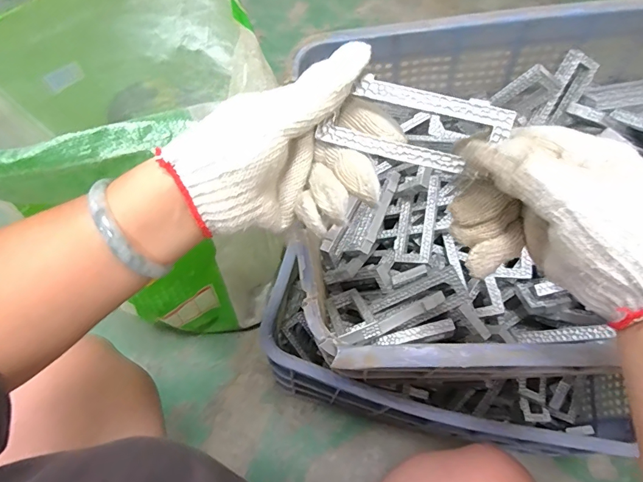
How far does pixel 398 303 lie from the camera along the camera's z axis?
0.467m

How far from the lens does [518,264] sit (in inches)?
19.21

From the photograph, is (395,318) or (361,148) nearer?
(361,148)

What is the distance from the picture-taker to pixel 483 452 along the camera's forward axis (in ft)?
1.412

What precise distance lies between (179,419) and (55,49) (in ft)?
1.991

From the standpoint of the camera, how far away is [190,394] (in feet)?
2.556

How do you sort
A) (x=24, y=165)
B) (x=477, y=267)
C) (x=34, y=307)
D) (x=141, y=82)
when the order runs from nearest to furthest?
(x=34, y=307) < (x=477, y=267) < (x=24, y=165) < (x=141, y=82)

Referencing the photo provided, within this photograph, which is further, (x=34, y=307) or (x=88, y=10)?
(x=88, y=10)

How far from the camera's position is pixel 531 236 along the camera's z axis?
0.902 ft

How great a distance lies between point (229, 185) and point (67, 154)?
206mm

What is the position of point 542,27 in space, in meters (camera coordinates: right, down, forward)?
(0.236, -0.228, 0.455)

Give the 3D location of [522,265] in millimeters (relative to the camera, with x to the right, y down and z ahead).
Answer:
(226, 27, 480)

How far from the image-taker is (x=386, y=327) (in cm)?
43.3

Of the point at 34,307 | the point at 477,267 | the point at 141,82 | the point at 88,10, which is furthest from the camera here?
the point at 141,82

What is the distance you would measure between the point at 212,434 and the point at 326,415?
0.202m

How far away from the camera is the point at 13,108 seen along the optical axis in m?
0.399

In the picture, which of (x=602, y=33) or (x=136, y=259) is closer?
(x=136, y=259)

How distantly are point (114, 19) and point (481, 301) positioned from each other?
507 millimetres

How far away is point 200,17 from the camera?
1.567 ft

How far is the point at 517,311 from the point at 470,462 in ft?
0.604

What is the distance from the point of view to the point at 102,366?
490 millimetres

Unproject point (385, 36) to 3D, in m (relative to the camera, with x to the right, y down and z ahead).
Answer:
(0.069, -0.223, 0.464)

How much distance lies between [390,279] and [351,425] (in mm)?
407
